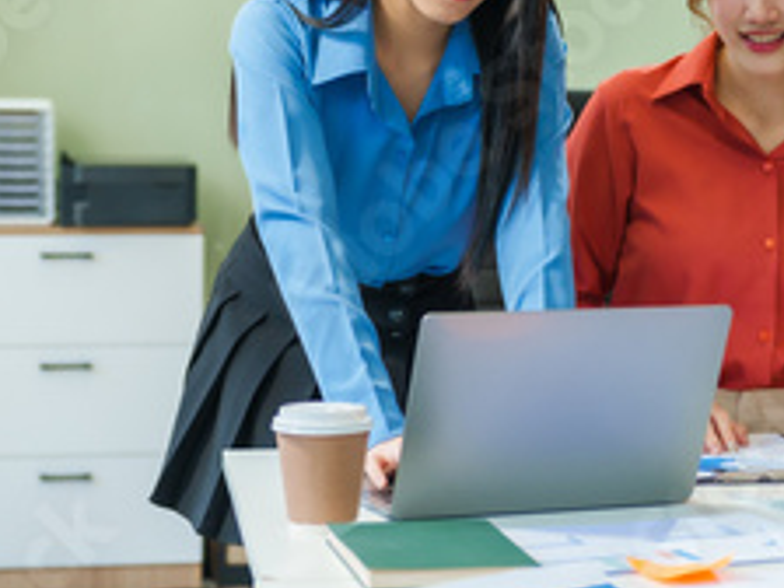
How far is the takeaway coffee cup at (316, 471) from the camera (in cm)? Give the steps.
Edge pixels: (319, 401), (319, 526)
Real span ≈ 10.7 cm
Span in pixels = 526 - 401 = 125 px
Focal length ≈ 1850 px
Depth = focal length · real span / span in pixels = 1850 · 10.7 / 125 = 158.4 cm
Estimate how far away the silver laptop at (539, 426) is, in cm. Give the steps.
Edge pixels: (405, 413), (714, 402)
Real span ≈ 26.7 cm
Span in pixels = √((714 - 405)² + (413 - 402)²) = 309 px
Depth = focal length · real span / span in pixels = 1850 · 26.7 / 309 = 159.9 cm
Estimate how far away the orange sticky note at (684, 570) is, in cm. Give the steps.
Edge pixels: (630, 567), (727, 568)
Real span ≈ 7.7 cm
Span in pixels = √((727 - 630)² + (568 - 567)²) = 97 px
Depth = focal length · real span / span in pixels = 1850 · 7.7 / 97 = 146.9 cm
